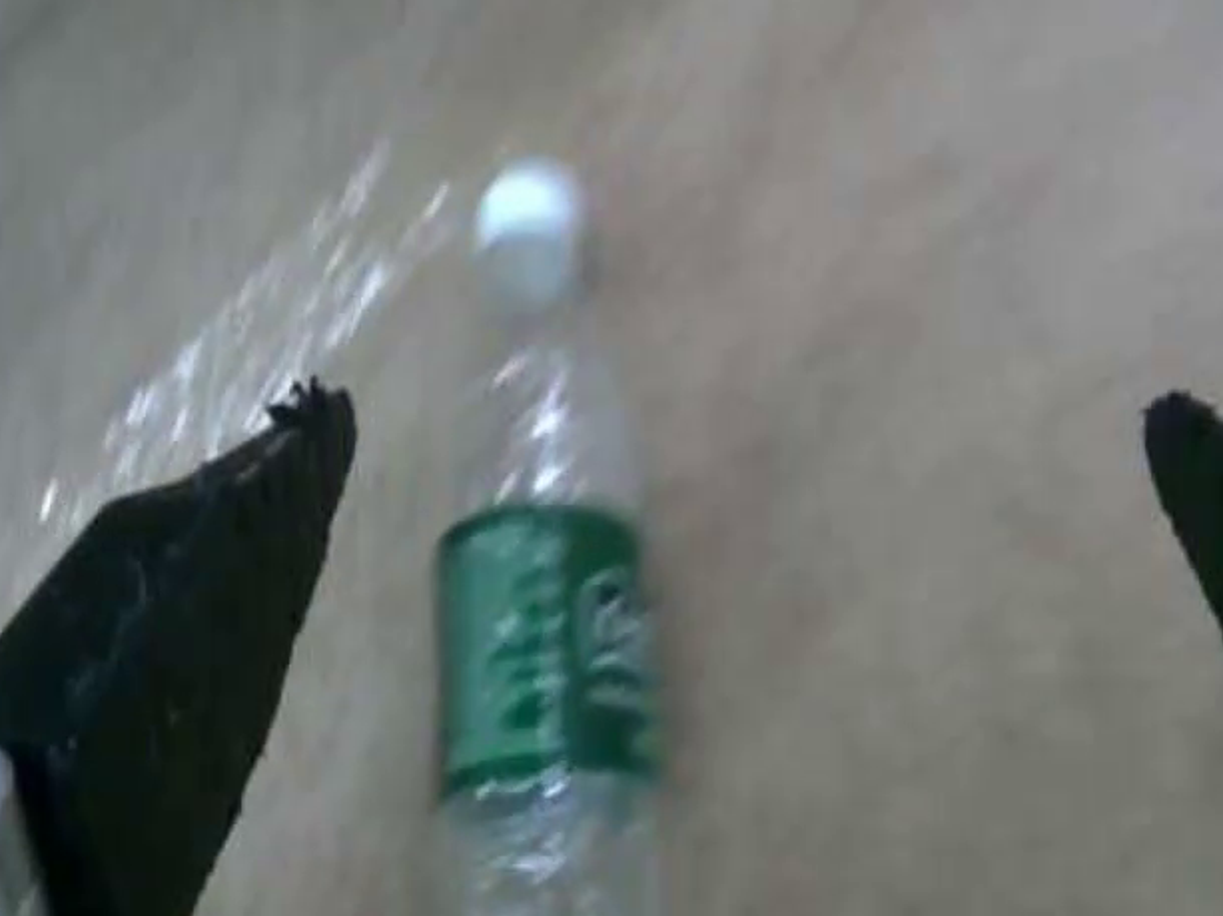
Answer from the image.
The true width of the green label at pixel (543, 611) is 0.05 m.
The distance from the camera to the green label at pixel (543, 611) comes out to 0.25 m.
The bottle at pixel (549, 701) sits 0.24 m from the camera.
